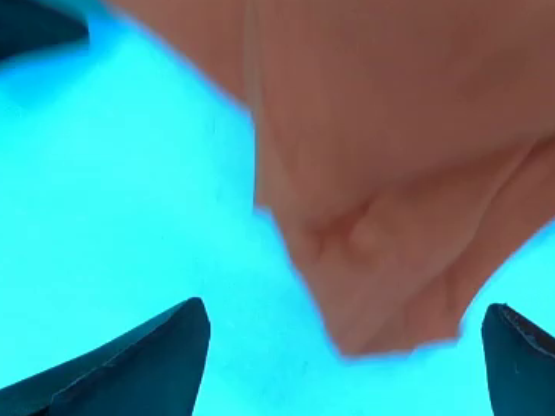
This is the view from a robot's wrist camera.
Measure the sideways offset of the cloth at (415, 32) from the jaws.
a. left by 2.2 centimeters b. right by 2.2 centimeters
b.
Where along the depth axis is the cloth at (415, 32), counting from the camera?
a. 11.2 centimeters b. 43.4 centimeters c. 22.1 centimeters d. 85.6 centimeters
c.
